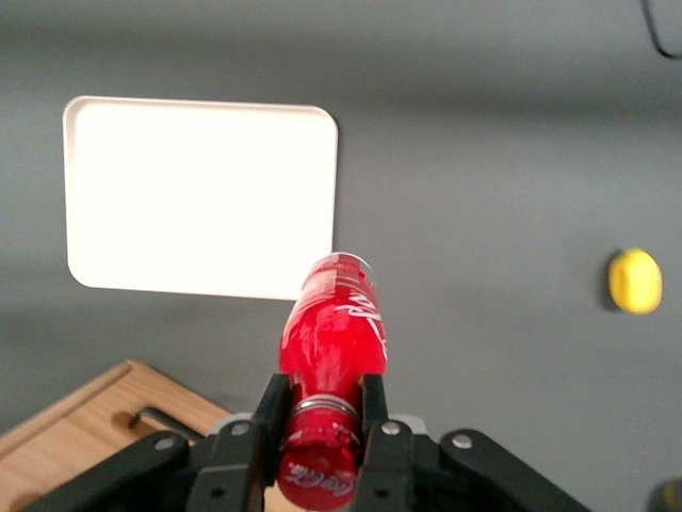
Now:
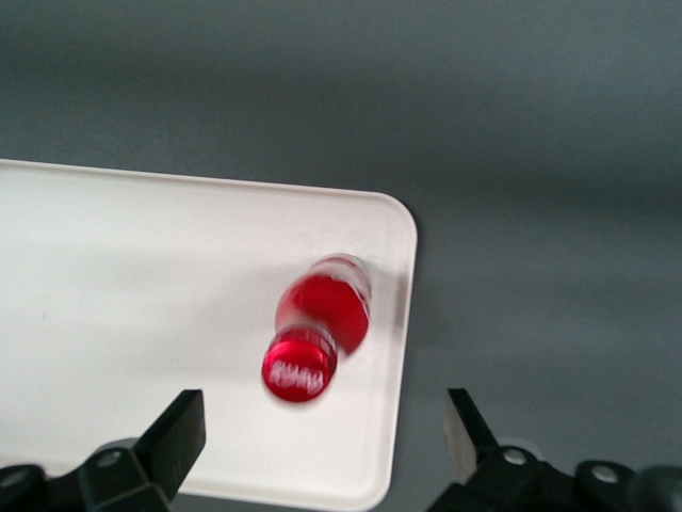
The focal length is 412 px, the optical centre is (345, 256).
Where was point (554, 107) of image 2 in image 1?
[411, 55]
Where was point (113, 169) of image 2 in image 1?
[156, 100]
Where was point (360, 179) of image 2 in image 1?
[302, 102]
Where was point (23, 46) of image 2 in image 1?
[101, 29]
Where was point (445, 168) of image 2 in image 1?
[351, 93]
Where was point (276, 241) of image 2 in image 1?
[254, 140]
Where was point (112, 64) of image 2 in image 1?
[153, 38]
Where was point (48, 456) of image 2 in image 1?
[122, 279]
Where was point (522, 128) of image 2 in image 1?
[394, 68]
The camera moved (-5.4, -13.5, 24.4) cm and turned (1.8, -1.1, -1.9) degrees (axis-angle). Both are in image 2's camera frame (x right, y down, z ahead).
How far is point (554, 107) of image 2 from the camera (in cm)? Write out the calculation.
In image 1: (411, 55)
Lens distortion: small
With the camera's turn undone = (411, 55) rotated by (-1.8, 1.1, 1.9) degrees = (424, 73)
Parallax in x = 424 − 554 = -130 px
Pixels from centre = 424 − 345 = 79 px
Depth = (focal length × move right − pixels from centre × move ahead) / parallax = (412 × (-5.4) − 79 × 24.4) / (-130) = (-2224.8 − 1927.6) / (-130) = -4152.4 / (-130) = 31.9 cm
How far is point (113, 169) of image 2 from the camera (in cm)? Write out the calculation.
In image 1: (156, 100)
Lens distortion: small
With the camera's turn undone = (156, 100) rotated by (-1.8, 1.1, 1.9) degrees = (173, 110)
Parallax in x = 173 − 113 = 60 px
Pixels from centre = 173 − 345 = -172 px
Depth = (focal length × move right − pixels from centre × move ahead) / parallax = (412 × (-5.4) − (-172) × 24.4) / 60 = (-2224.8 − (-4196.8)) / 60 = 1972 / 60 = 32.9 cm
